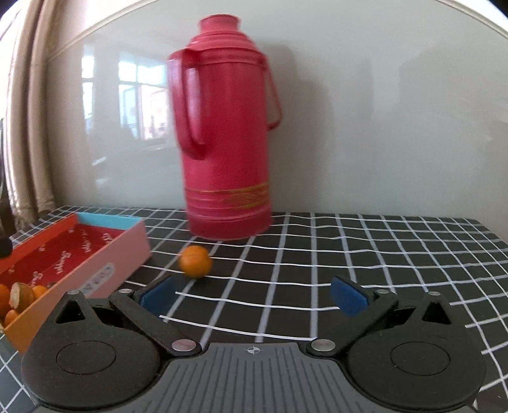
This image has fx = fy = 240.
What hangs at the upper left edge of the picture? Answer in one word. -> Curtain
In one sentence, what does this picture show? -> A gripper reaches over a black grid-patterned surface holding a red flask, a small orange fruit and an open box with more fruit in it.
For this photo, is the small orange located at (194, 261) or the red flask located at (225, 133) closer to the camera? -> the small orange
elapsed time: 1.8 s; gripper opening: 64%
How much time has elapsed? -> 1.8 s
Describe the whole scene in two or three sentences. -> A tall red flask with handles stands at the back of a black surface with a white grid pattern, in front of a shiny pale wall. A small orange fruit sits near it, and an open box with a red inside holds more orange fruit on the left. A dark gripper with two fingers reaches in from the bottom, and a beige curtain hangs at the left.
